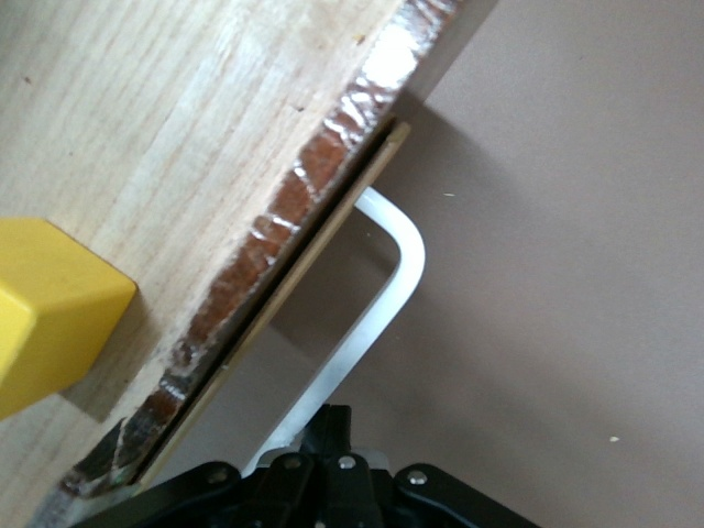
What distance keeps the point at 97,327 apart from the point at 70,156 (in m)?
0.068

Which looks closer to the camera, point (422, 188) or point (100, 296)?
point (100, 296)

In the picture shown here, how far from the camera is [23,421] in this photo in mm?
182

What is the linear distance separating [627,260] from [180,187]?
25.0 centimetres

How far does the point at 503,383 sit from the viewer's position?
275 mm

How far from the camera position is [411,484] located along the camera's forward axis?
0.342 ft

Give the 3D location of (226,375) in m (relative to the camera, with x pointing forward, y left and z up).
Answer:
(0.133, 0.040, -0.033)

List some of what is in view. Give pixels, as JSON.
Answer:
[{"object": "white handle", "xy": [385, 298]}]

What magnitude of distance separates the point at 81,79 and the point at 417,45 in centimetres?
13.7

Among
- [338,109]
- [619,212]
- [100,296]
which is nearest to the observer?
[338,109]

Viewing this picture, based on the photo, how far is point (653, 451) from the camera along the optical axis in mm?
267

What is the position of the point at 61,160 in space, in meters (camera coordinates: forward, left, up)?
(0.166, 0.116, 0.043)

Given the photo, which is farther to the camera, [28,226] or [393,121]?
[28,226]

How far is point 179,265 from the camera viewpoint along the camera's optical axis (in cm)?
16.4

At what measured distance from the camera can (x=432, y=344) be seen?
0.278 m

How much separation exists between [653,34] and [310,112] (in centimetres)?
22.0

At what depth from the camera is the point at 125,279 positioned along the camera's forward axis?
0.165m

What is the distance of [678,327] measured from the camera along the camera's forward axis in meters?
0.256
